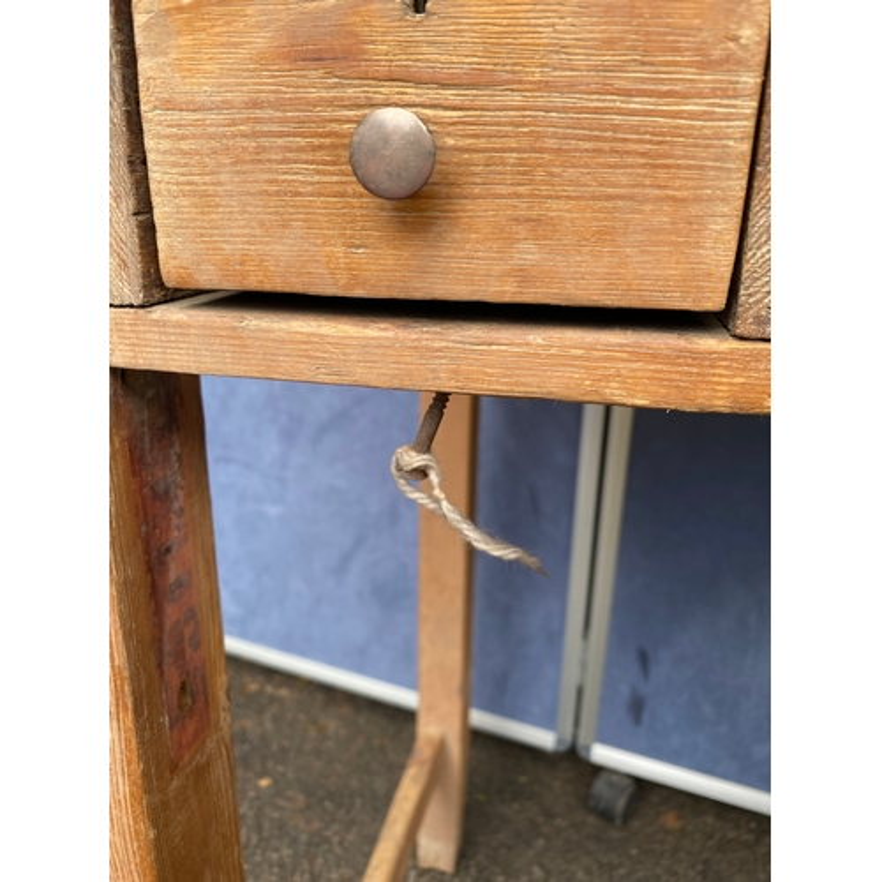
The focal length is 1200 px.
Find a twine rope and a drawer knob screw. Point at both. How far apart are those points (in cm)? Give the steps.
Twine rope: at (447, 508), depth ~ 47.3 cm
Drawer knob screw: at (392, 154), depth ~ 44.5 cm
Offset in the image plane ~ 13.5 cm
Depth offset = 47.3 - 44.5 = 2.8 cm
Total distance = sqrt(offset in the image plane**2 + depth offset**2) = sqrt(13.5**2 + 2.8**2) = 13.8 cm
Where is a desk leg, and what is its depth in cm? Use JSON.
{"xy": [448, 635], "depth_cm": 101.2}
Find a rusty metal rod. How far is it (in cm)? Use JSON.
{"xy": [429, 431], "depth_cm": 49.8}
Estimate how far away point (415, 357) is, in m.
0.483
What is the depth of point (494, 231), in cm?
47.4
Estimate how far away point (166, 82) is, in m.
0.483
